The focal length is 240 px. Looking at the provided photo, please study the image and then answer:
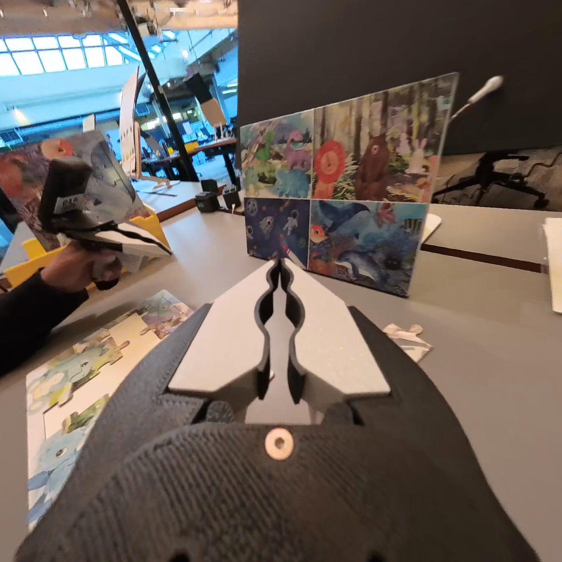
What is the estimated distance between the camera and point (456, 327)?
9.62 inches

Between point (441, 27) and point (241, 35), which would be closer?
point (441, 27)

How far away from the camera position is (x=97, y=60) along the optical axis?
4749mm

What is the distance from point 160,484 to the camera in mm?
44

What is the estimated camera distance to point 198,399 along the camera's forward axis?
0.062m

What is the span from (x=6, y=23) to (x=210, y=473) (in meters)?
6.528

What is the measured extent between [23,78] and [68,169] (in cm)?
696.7

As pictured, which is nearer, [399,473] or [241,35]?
[399,473]

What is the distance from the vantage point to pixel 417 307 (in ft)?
0.907

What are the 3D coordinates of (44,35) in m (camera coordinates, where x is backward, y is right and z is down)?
(-3.785, -3.789, -3.935)

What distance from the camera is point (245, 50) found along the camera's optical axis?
1.318 feet

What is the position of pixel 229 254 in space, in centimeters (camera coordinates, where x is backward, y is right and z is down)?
(-50.2, -10.9, -5.7)

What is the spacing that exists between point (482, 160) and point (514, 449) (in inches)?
85.29

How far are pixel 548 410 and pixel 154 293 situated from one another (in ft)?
1.686

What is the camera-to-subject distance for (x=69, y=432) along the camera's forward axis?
0.248m

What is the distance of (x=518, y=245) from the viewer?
1.057 feet

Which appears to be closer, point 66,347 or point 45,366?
point 45,366
